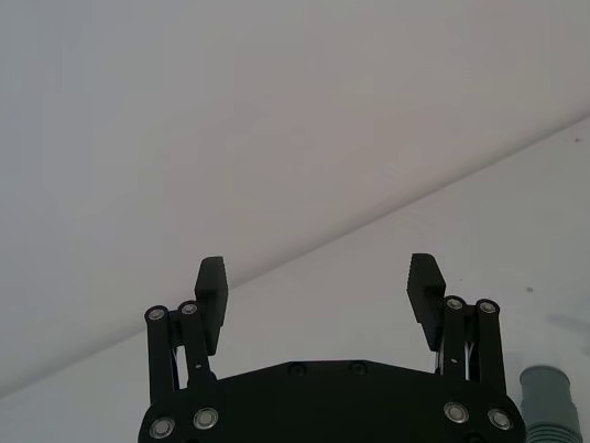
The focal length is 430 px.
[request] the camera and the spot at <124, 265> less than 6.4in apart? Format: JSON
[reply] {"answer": false}
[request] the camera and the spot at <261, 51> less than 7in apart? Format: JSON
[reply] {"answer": false}
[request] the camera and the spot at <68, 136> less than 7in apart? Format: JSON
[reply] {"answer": false}
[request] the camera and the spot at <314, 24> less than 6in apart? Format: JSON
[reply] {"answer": false}
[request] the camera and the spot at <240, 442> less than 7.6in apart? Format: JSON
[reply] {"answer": true}
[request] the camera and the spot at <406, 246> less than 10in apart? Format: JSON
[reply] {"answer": false}
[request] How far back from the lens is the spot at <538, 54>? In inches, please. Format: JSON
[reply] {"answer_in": 18.8}
